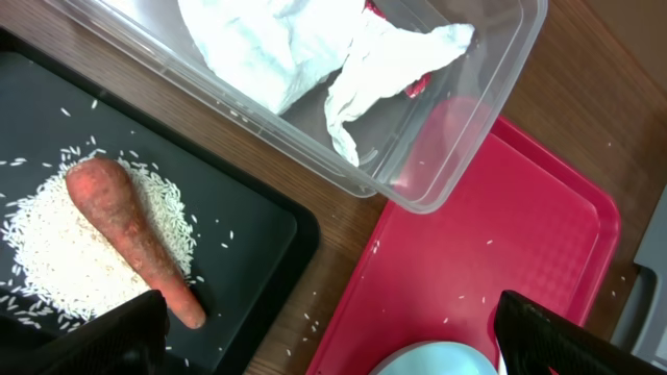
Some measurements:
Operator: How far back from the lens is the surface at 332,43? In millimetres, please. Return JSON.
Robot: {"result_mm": 266}
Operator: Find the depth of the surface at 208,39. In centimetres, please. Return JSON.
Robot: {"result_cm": 25.0}
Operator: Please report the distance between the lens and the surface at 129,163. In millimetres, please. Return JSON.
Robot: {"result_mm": 252}
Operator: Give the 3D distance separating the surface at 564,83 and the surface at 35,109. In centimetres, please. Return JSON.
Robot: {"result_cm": 49.8}
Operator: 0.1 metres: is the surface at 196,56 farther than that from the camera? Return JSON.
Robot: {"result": true}
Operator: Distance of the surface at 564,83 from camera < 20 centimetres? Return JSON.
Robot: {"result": false}
